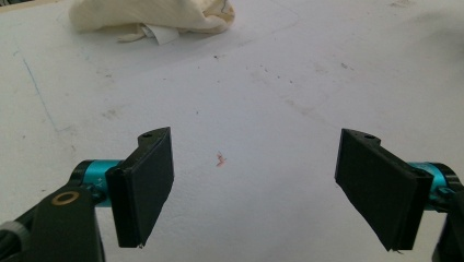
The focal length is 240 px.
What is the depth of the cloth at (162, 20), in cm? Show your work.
Physical span ≈ 19.4 cm
Opposite edges: (70, 20), (233, 20)
Span in pixels = 233 - 70 = 163 px
Distance from the camera = focal length · physical span / span in pixels = 240 · 19.4 / 163 = 28.6 cm
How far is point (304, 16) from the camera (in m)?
0.348
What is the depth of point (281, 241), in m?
0.147
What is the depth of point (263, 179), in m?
0.174
